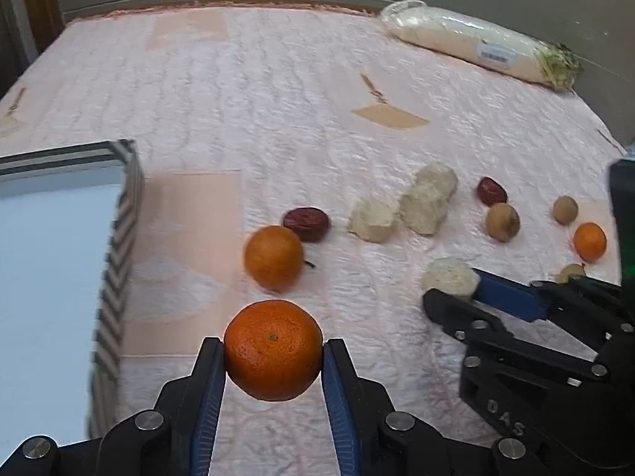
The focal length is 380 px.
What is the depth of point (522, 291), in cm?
16.9
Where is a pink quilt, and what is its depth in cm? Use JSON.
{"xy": [277, 106], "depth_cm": 31.4}
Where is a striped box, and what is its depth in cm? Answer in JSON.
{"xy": [120, 253], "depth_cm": 18.9}
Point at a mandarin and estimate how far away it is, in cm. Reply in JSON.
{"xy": [274, 350], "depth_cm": 11.3}
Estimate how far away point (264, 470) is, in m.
0.150
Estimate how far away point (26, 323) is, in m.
0.181
